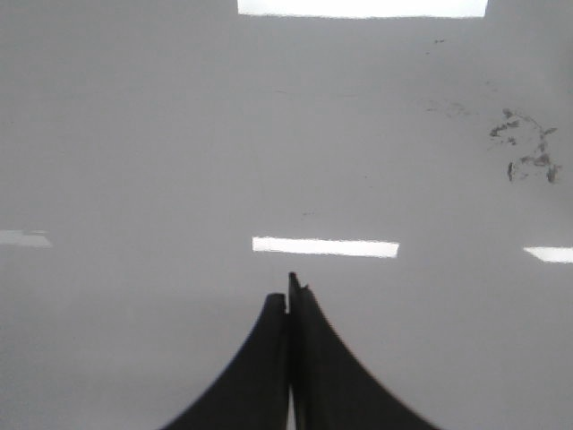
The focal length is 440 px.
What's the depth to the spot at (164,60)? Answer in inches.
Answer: approximately 14.2 inches
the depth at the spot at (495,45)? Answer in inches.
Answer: approximately 14.0 inches
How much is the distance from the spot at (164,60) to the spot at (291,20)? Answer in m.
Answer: approximately 0.108 meters
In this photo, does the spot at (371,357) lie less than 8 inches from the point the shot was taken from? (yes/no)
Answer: no
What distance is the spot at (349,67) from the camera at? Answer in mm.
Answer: approximately 356 millimeters
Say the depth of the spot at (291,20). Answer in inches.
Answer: approximately 14.2 inches
